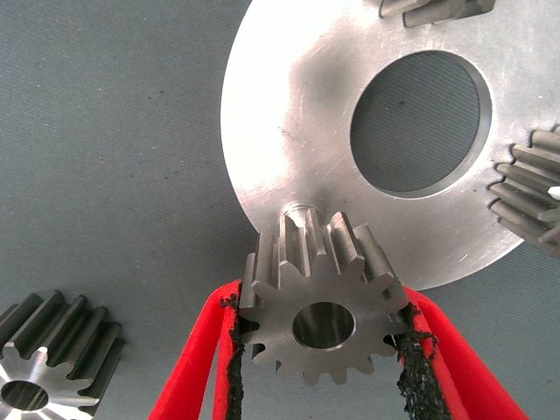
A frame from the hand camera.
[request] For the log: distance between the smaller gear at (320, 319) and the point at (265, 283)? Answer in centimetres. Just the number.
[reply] 2.2
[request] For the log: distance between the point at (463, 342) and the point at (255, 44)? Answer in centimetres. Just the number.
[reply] 9.8
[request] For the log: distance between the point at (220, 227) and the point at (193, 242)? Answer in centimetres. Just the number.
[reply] 1.3
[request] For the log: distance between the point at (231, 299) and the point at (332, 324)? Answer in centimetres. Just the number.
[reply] 2.7
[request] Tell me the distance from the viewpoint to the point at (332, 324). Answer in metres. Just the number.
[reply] 0.088
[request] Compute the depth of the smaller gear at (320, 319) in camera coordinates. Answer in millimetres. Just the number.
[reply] 89
